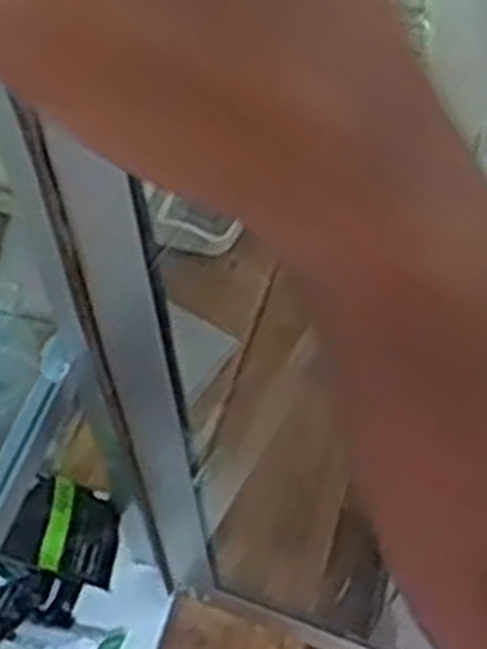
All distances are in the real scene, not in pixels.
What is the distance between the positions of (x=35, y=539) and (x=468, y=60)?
0.491 m

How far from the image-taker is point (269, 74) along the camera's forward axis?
0.461 feet

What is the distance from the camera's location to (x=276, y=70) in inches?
5.54

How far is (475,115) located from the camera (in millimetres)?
864

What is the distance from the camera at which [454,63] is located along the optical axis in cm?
82.5

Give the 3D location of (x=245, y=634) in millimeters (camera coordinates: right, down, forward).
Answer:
(4, 181, 673)

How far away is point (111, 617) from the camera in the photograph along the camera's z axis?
0.641 m

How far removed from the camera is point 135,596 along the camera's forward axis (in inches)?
25.44

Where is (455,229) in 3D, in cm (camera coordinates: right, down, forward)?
(3.5, -1.6, 17.3)

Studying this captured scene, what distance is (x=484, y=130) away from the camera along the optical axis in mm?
869

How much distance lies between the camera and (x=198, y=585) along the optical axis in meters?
0.633

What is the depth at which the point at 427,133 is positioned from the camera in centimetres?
16.1

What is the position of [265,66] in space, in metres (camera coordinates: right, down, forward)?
(0.003, -0.035, 0.140)
